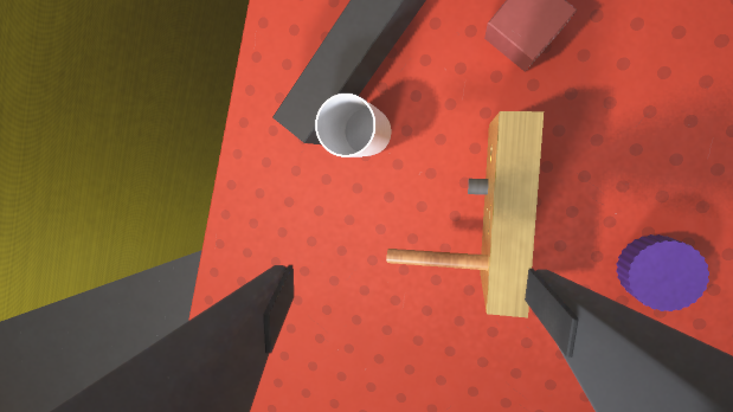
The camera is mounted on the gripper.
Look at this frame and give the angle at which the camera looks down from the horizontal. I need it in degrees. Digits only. 76
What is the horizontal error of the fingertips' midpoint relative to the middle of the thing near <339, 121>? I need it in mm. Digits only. 89
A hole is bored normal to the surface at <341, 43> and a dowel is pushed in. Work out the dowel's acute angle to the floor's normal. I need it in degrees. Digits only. 0
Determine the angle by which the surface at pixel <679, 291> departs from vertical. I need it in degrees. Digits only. 90
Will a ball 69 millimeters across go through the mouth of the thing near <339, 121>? no
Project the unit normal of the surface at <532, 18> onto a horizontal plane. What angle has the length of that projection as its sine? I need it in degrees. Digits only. 0
